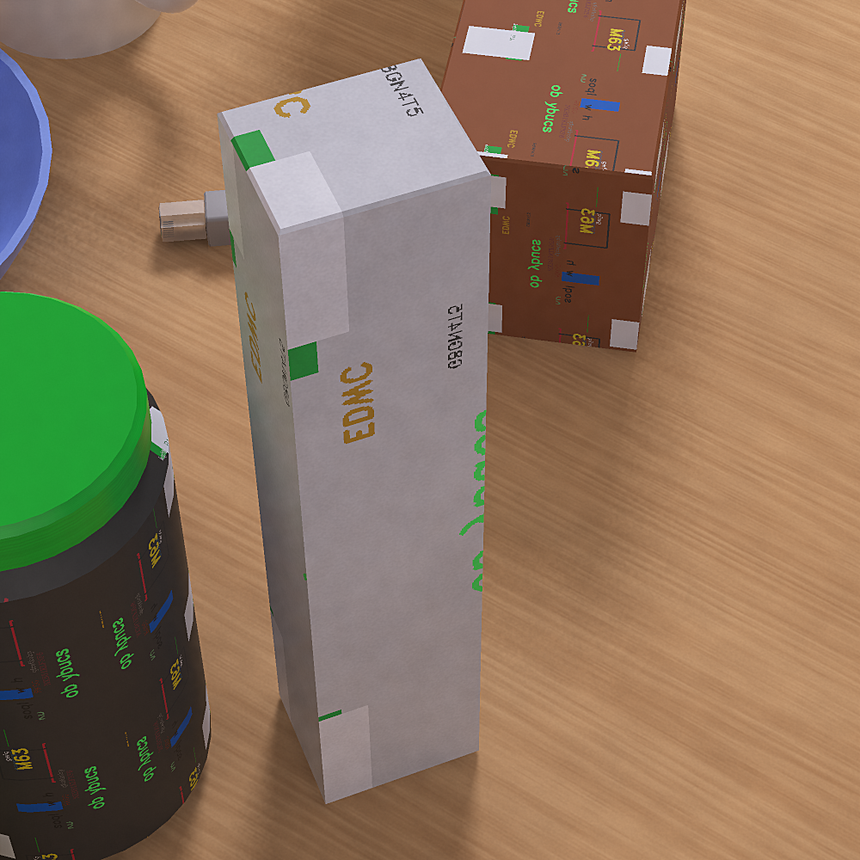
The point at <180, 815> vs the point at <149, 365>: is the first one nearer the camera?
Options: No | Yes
Yes
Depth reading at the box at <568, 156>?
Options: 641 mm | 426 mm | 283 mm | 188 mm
641 mm
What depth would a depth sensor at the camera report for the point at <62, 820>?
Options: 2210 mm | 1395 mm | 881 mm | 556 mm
556 mm
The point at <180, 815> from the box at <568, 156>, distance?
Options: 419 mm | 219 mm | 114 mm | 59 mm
219 mm
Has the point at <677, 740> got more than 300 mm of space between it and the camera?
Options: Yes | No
Yes
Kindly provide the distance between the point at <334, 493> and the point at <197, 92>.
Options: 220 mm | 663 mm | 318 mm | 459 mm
318 mm
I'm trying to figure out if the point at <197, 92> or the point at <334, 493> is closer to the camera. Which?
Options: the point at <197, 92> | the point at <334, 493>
the point at <334, 493>
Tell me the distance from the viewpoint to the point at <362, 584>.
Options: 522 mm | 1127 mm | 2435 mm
522 mm
